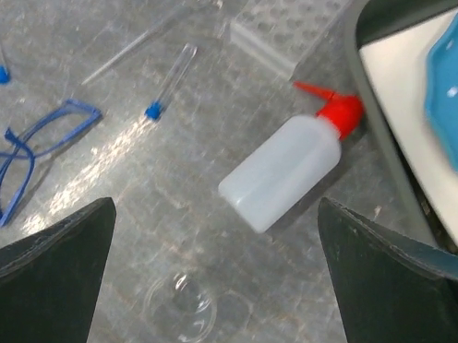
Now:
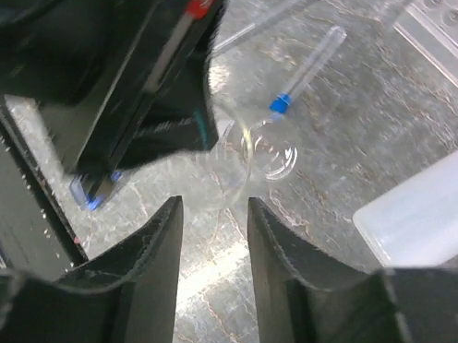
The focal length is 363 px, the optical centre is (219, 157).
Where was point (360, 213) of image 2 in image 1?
[221, 184]
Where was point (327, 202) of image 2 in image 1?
[203, 183]
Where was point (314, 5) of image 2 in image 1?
[170, 31]
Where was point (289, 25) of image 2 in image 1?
[153, 48]
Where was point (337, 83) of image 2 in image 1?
[196, 88]
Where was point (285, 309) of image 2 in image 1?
on the gripper
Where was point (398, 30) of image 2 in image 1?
[236, 43]
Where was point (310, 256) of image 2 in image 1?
on the gripper
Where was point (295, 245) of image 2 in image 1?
on the gripper
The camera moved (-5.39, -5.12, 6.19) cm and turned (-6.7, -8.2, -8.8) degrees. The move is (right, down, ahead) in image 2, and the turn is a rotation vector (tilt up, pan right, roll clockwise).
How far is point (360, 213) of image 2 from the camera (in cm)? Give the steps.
Match in image 1: (221, 184)
Lens distortion: small
Without the rotation = (221, 184) rotated by (6.7, 8.2, 8.8) degrees = (272, 146)
Shift in x = 272 - 360 = -88 px
Pixels from centre = 272 - 219 = 53 px
Depth = (focal length × move right - pixels from centre × move ahead) / shift = (363 × (-5.39) - 53 × 6.19) / (-88) = (-1956.57 - 328.07) / (-88) = -2284.64 / (-88) = 26.0 cm
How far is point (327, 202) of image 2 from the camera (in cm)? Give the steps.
Match in image 1: (203, 183)
Lens distortion: small
Without the rotation = (203, 183) rotated by (6.7, 8.2, 8.8) degrees = (254, 142)
Shift in x = 254 - 327 = -73 px
Pixels from centre = 254 - 219 = 35 px
Depth = (focal length × move right - pixels from centre × move ahead) / shift = (363 × (-5.39) - 35 × 6.19) / (-73) = (-1956.57 - 216.65) / (-73) = -2173.22 / (-73) = 29.8 cm
